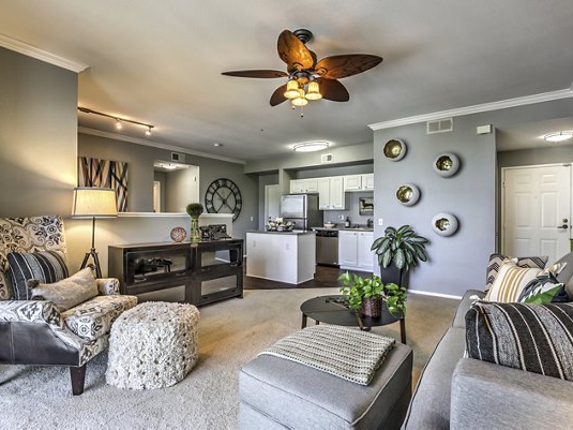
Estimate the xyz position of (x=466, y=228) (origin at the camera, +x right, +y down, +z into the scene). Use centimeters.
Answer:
(248, 19, 406)

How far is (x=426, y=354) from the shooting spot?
7.99 feet

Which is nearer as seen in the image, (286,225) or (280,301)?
(280,301)

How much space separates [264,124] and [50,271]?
3.54m

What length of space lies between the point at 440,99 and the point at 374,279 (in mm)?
2750

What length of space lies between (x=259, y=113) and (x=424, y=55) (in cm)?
230

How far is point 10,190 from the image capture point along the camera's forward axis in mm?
2555

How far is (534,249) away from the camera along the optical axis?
4.93 metres

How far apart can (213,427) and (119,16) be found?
2.82 meters

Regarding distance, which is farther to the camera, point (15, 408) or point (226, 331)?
point (226, 331)

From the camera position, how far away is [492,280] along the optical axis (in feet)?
8.26

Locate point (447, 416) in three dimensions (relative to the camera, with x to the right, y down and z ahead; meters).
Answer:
(0.52, 0.65, 0.96)

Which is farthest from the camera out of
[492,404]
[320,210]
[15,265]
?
[320,210]

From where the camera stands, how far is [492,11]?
2.13 m

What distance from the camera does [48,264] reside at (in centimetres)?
222

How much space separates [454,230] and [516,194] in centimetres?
201

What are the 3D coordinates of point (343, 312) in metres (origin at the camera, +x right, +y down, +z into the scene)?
(0.45, 0.77, 2.34)

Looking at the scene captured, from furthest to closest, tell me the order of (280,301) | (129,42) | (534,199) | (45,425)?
(534,199) → (280,301) → (129,42) → (45,425)

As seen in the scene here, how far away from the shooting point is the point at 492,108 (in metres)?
3.89

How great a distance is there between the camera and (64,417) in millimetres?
1668

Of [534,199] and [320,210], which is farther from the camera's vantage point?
[320,210]

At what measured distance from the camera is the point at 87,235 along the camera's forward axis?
3.09 m

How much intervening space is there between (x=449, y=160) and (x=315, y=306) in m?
3.05
